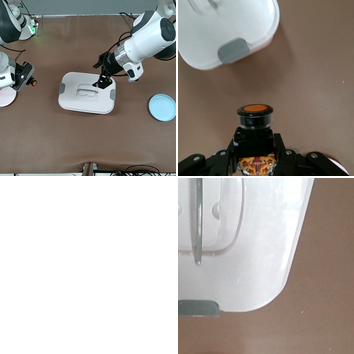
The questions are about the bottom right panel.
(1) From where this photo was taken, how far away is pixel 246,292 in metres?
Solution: 0.441 metres.
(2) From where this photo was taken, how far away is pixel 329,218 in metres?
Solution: 0.568 metres.
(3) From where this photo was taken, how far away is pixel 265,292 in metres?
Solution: 0.446 metres.
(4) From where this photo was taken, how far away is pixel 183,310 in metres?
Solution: 0.445 metres.
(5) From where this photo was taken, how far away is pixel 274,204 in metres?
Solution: 0.363 metres.
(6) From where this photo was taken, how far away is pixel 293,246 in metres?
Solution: 0.410 metres.
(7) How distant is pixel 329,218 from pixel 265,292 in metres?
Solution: 0.197 metres.
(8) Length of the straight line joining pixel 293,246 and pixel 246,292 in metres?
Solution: 0.089 metres.
